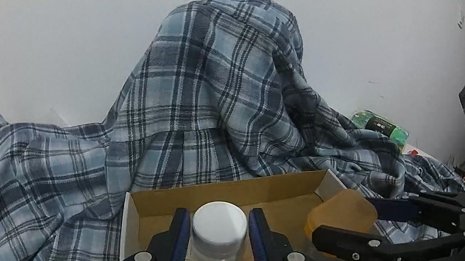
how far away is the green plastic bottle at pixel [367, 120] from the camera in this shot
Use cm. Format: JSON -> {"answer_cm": 41.4}
